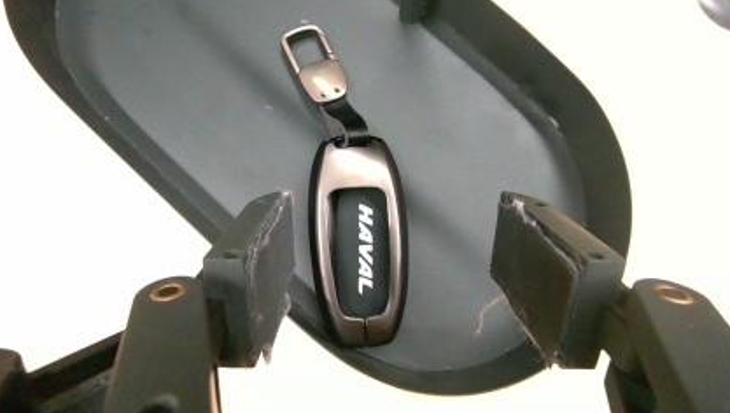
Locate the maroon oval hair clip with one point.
Maroon oval hair clip not found.

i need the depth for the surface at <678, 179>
Approximately 0.196 metres.

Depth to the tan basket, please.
Not in this picture.

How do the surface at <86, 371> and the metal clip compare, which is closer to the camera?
The surface at <86, 371>.

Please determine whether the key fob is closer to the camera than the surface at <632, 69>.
Yep.

